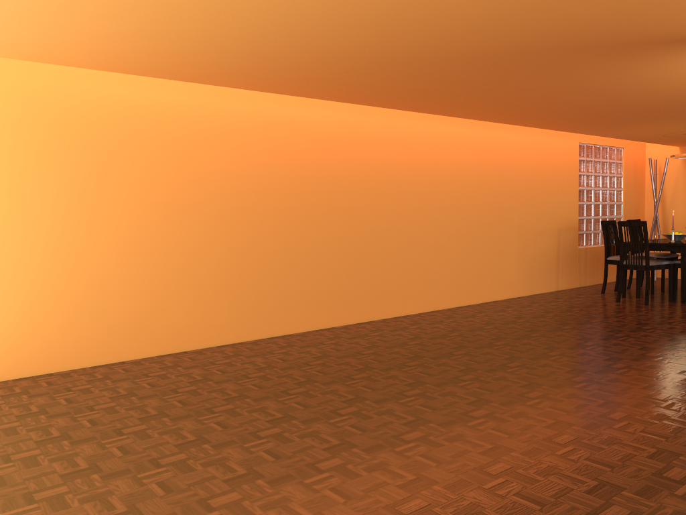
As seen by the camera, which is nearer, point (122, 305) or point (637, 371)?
point (637, 371)

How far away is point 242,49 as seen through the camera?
2900mm

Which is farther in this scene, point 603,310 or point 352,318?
point 603,310

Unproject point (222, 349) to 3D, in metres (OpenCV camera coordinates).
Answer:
(-0.84, 0.63, 4.11)

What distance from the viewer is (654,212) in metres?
7.67

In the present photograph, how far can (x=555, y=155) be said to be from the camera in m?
6.70

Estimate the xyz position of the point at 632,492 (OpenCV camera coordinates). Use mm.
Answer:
(920, 745, 1886)

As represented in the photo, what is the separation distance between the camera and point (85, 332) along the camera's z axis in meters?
3.65

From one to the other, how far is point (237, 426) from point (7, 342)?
170 cm

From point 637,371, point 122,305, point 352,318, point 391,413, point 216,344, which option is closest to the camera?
point 391,413

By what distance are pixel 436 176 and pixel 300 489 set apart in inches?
158

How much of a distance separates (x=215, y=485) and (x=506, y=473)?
0.99 m

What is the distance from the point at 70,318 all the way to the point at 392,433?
2.21 meters

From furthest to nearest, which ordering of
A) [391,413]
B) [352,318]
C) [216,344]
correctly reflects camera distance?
1. [352,318]
2. [216,344]
3. [391,413]

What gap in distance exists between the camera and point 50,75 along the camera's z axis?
3471 millimetres

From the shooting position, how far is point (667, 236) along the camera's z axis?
6.20 meters

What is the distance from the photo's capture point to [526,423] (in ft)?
8.29

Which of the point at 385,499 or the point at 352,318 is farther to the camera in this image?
the point at 352,318

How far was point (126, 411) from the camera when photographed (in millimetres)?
2795

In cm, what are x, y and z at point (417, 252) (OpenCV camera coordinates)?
(68, -5, 541)

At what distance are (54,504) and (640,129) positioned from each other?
6055mm

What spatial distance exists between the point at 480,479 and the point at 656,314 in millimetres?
3844

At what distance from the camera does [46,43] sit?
2729mm
